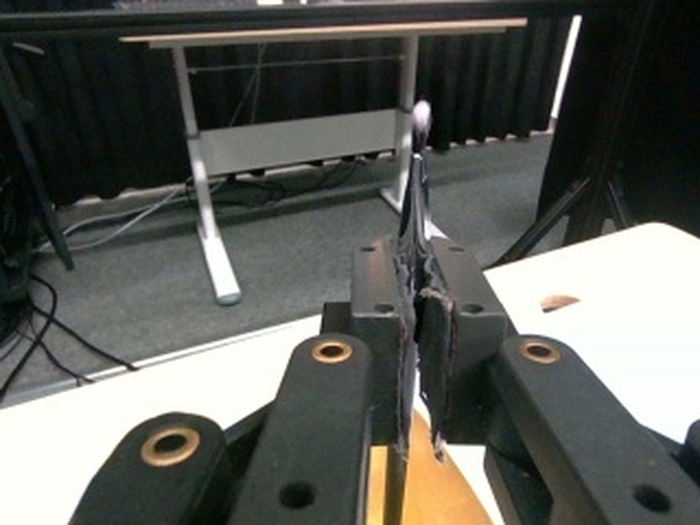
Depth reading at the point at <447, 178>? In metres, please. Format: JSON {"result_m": 2.11}
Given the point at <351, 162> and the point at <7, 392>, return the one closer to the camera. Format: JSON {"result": "point at <7, 392>"}
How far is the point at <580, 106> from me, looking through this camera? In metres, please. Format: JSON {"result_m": 1.31}
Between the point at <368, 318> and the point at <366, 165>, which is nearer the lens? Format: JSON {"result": "point at <368, 318>"}
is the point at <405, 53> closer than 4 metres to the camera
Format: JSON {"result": true}
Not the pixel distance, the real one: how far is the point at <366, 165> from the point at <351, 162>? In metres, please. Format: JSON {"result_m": 0.08}
